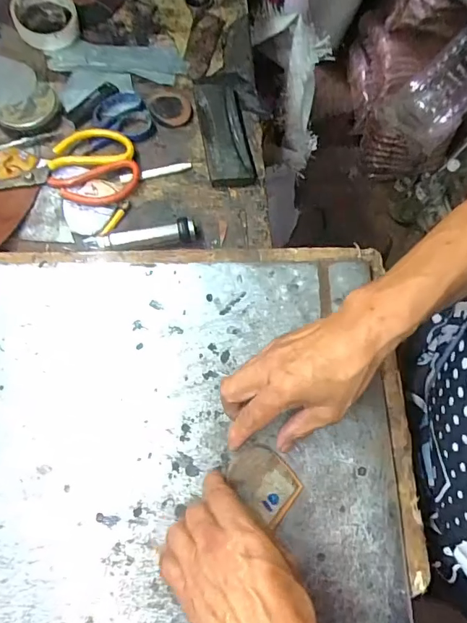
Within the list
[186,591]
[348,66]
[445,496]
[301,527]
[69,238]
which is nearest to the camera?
[186,591]

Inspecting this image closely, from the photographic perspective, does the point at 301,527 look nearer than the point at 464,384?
No

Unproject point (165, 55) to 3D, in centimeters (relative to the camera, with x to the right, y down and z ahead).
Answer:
(-9.8, -36.8, 63.6)

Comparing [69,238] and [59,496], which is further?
[69,238]

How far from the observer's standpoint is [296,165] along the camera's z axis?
0.820m

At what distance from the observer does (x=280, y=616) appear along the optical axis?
0.854 feet

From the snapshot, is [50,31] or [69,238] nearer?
[69,238]

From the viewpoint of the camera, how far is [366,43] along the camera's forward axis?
170.9 centimetres

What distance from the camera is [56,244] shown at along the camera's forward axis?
1.588 ft

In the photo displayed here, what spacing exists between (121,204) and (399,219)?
1.360m

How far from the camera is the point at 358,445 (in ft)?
1.296

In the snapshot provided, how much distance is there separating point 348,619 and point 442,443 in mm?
160

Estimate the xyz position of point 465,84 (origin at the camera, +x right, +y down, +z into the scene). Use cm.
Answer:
(74.3, -72.7, 141.9)

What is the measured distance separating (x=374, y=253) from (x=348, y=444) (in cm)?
19.7

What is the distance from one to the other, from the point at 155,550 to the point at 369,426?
212mm

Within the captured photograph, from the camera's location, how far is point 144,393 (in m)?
0.411

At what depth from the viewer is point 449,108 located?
4.779ft

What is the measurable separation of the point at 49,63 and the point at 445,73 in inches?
49.68

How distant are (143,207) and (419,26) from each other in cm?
155.2

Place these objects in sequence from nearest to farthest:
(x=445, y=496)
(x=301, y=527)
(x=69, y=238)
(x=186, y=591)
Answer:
1. (x=186, y=591)
2. (x=445, y=496)
3. (x=301, y=527)
4. (x=69, y=238)

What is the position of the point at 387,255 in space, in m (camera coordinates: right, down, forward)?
(0.589, -0.215, 1.698)

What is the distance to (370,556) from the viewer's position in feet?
1.200

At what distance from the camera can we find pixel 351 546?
1.212 feet
